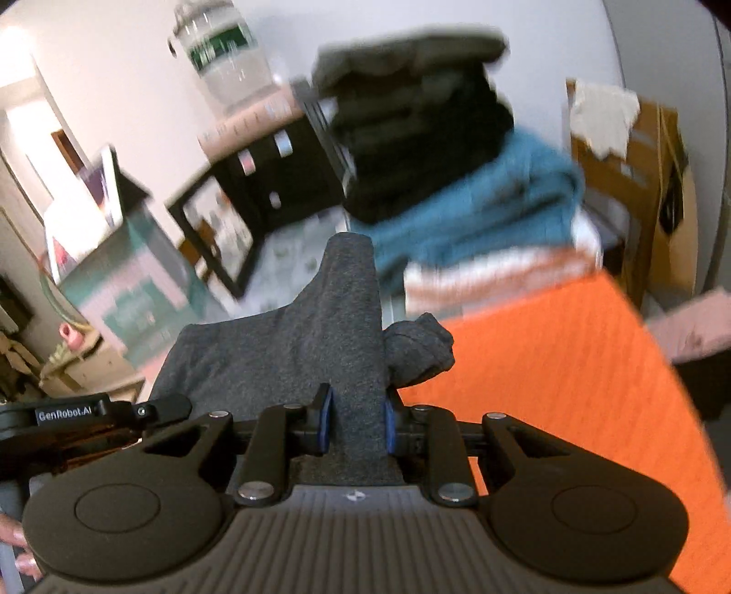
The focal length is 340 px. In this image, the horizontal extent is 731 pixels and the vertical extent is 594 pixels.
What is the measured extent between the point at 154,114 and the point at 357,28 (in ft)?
2.308

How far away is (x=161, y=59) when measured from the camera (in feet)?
2.353

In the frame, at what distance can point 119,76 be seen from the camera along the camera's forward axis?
2.379 feet

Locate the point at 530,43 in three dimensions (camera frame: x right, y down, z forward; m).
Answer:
(0.527, -0.818, 0.702)

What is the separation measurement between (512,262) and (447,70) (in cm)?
23.6

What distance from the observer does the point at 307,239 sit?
80.3cm

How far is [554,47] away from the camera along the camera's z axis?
69.3cm

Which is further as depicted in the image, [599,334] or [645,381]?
[599,334]

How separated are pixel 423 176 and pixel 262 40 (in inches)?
31.47

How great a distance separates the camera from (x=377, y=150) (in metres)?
0.367

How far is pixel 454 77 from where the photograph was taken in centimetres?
28.8

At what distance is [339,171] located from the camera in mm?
830

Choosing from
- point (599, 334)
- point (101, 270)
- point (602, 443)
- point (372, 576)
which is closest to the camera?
point (372, 576)

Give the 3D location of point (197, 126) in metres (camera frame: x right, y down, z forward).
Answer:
(-0.522, -0.590, 0.895)

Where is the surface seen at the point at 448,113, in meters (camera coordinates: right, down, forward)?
(0.099, -0.216, 0.322)

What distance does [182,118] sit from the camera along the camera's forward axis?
2.850 feet

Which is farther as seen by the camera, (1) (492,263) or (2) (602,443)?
(1) (492,263)

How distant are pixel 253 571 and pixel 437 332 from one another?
154 millimetres

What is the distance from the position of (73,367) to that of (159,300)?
3271mm

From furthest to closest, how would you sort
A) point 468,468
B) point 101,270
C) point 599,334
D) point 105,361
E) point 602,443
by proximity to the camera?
point 105,361 → point 101,270 → point 599,334 → point 602,443 → point 468,468

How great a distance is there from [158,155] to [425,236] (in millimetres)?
1048

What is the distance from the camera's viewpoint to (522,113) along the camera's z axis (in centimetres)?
87.0

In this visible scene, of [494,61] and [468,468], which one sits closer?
[468,468]
